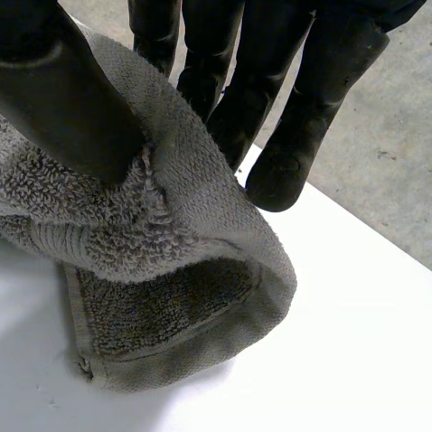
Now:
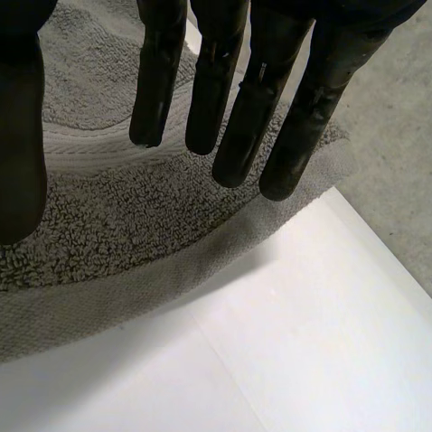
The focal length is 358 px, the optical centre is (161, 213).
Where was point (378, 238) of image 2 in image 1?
[327, 197]
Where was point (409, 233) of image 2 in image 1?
[352, 186]
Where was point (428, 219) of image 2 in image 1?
[365, 169]
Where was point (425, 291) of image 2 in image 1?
[378, 233]
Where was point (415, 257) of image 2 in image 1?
[362, 205]
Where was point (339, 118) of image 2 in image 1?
hidden
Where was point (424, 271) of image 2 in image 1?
[373, 216]
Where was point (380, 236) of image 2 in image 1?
[328, 195]
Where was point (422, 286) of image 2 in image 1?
[375, 229]
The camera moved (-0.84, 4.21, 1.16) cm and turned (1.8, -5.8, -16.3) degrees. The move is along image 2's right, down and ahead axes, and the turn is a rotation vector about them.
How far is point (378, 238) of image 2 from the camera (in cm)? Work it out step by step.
In image 1: (327, 197)
Lens distortion: small
With the camera's turn undone = (327, 197) rotated by (-1.8, 5.8, 16.3) degrees = (369, 263)
Disparity in y = 263 - 238 = 25 px
Pixels from centre = 263 - 213 = 50 px
Depth = (focal length * move down - pixels from centre * move ahead) / disparity = (358 * 4.21 - 50 * 1.16) / 25 = (1507.18 - 58) / 25 = 1449.18 / 25 = 58.0 cm
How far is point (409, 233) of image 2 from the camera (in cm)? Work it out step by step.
In image 1: (352, 186)
Lens distortion: small
With the camera's turn undone = (352, 186) rotated by (-1.8, 5.8, 16.3) degrees = (399, 259)
Disparity in y = 259 - 233 = 26 px
Pixels from centre = 259 - 213 = 46 px
Depth = (focal length * move down - pixels from centre * move ahead) / disparity = (358 * 4.21 - 46 * 1.16) / 26 = (1507.18 - 53.36) / 26 = 1453.82 / 26 = 55.9 cm
